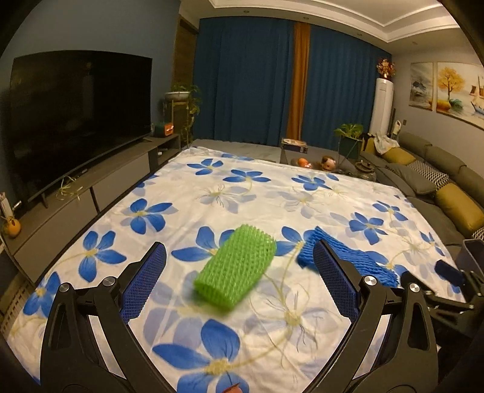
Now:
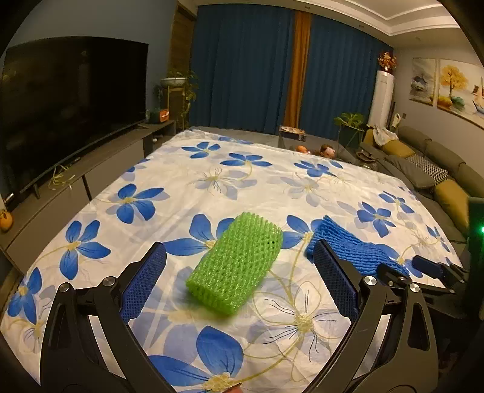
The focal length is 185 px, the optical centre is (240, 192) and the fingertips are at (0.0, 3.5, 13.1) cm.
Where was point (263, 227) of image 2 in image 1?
[259, 237]
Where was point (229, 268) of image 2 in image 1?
[229, 271]
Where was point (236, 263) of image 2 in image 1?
[234, 266]
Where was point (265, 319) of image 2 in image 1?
[259, 314]
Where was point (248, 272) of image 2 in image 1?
[244, 274]
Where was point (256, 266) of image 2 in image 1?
[252, 269]
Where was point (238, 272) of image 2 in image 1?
[236, 274]
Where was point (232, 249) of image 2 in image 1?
[231, 255]
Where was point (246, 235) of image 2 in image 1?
[243, 244]
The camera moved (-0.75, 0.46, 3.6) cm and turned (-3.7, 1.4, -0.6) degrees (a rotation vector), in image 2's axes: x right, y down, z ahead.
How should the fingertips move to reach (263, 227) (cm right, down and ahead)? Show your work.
Match in image 1: (259, 237)
Lens distortion: small
Corrected for the turn = (259, 237) rotated by (3.7, -1.4, 0.6) degrees = (254, 225)
Parallax in x = 254 − 263 = -9 px, too small to triangulate
Estimated depth ≈ 20.4 cm
Right of the camera = (x − centre x) × depth ÷ focal length = (263 − 240) × 20.4 ÷ 185 = 2.5 cm
Down from the camera = (y − centre y) × depth ÷ focal length = (227 − 192) × 20.4 ÷ 185 = 3.9 cm
From the fingertips = (right, down, depth) − fingertips = (2.5, 3.9, 20.4) − (0.0, 3.5, 13.1) = (2.5, 0.4, 7.3) cm
Is that point where the fingertips would close? no
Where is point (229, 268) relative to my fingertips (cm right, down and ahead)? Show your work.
Match in image 1: (229, 271)
Lens distortion: too large to triangulate
Estimated depth ≈ 14.4 cm
Right of the camera ≈ -0.9 cm
Down from the camera ≈ 6.3 cm
From the fingertips = (right, down, depth) − fingertips = (-0.9, 6.3, 14.4) − (0.0, 3.5, 13.1) = (-0.9, 2.8, 1.3) cm
Is that point where the fingertips would close? no
